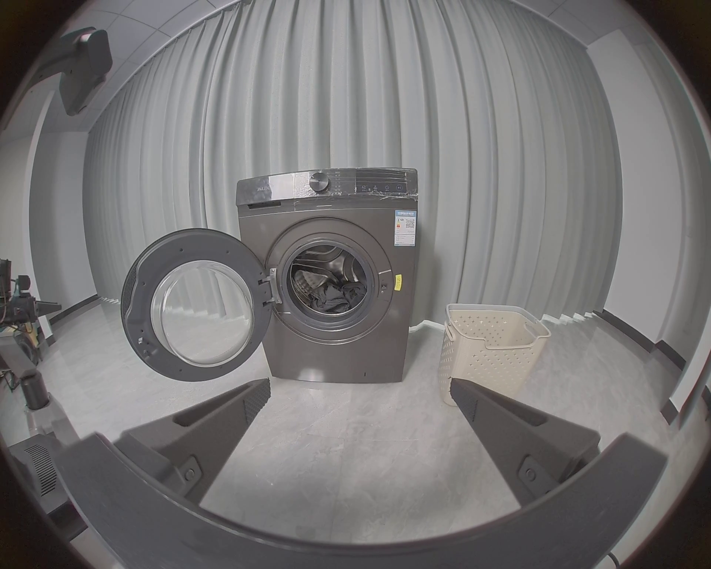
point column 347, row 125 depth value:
84.7cm
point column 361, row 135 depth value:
89.5cm
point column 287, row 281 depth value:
66.2cm
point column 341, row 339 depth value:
71.7cm
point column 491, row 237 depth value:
99.4cm
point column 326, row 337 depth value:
71.7cm
